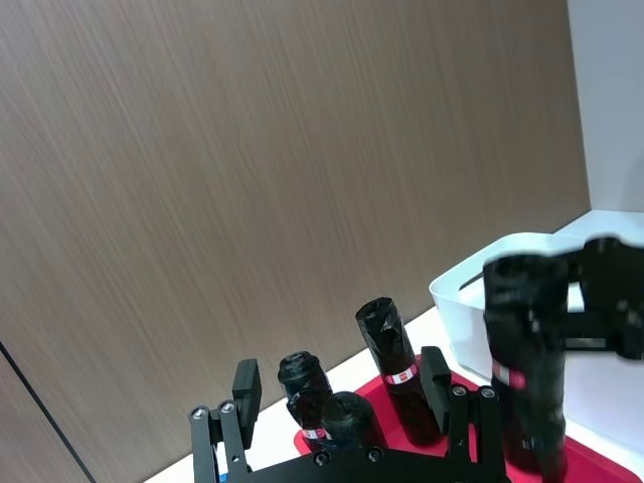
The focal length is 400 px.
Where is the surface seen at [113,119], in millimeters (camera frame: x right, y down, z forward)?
(-240, -134, 449)

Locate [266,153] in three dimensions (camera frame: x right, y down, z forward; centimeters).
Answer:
(-7.6, -11.0, 52.9)

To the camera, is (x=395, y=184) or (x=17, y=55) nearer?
(x=17, y=55)

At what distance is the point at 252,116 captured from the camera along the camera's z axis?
51.4cm

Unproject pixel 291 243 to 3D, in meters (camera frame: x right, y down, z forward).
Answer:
(-0.045, 0.009, 0.560)

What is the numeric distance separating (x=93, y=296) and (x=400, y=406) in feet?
1.211

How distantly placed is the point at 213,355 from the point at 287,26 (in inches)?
17.57

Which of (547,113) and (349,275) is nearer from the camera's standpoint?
(349,275)

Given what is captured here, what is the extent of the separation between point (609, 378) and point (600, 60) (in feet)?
2.041

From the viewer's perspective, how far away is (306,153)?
1.814ft

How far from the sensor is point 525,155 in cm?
73.1

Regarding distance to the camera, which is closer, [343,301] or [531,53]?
[343,301]

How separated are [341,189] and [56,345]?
0.407 m

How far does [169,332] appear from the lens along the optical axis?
1.649 feet

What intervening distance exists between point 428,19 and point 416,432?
1.879 ft

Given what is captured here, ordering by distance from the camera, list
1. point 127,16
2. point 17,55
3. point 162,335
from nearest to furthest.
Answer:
point 17,55 < point 127,16 < point 162,335

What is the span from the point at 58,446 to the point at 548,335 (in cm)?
53.4

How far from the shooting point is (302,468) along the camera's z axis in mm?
122

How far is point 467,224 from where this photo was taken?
699mm

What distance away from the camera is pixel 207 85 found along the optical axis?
0.487 m

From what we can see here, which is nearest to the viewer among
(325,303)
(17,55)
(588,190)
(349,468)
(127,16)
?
(349,468)

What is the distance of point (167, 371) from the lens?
50.7 cm

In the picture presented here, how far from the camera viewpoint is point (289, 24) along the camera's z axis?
518mm
